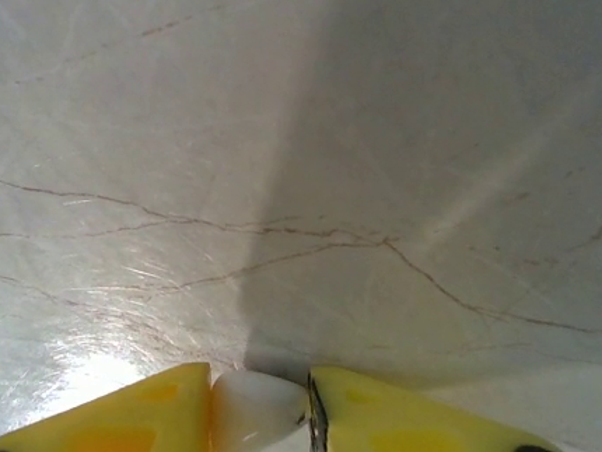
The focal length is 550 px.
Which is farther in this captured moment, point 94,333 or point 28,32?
point 94,333

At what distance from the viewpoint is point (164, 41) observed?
0.060 m

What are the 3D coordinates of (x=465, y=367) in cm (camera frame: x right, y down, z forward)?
(2.3, 2.0, 8.3)

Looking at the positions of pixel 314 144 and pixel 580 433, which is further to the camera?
pixel 580 433

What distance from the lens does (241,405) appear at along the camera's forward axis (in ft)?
0.300

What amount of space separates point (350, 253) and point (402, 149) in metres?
0.017

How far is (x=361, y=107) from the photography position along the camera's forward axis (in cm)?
6.0

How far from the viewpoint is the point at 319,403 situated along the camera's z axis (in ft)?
0.261

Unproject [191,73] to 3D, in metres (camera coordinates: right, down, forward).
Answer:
(-0.013, -0.018, 0.062)

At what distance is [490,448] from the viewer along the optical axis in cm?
6.7

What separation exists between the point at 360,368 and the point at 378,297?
1.6cm

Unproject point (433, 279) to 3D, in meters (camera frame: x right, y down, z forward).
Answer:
(0.017, 0.007, 0.073)

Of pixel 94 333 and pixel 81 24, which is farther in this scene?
pixel 94 333

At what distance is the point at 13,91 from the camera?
0.069 meters

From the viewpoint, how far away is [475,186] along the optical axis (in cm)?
6.3

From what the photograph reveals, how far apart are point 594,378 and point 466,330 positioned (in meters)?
0.018

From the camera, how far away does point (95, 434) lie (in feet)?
0.231

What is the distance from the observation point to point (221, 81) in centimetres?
6.2

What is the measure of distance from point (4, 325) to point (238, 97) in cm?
7.7

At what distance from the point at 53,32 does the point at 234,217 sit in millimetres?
33
